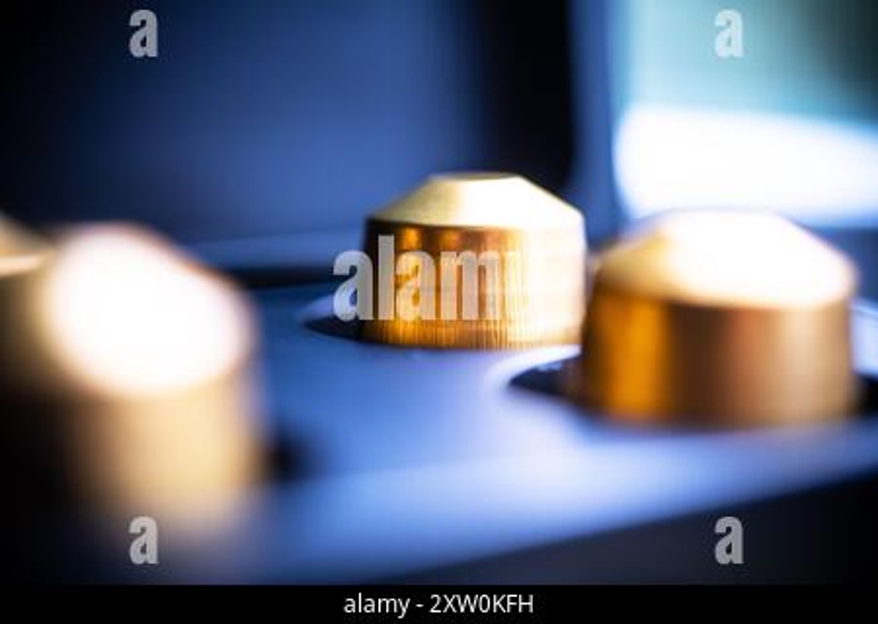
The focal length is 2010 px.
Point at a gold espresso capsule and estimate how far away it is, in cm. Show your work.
Pixel: (718, 324)
Edges: (584, 330), (847, 320)
Size in the image = sqrt((847 - 584)**2 + (330 - 320)**2) = 263 px
Real size ~ 2.8 cm
Depth = focal length * real size / size in the image = 2010 * 2.8 / 263 = 21.4 cm
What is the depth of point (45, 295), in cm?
23.5
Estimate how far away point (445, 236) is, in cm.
24.2
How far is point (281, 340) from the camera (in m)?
0.254
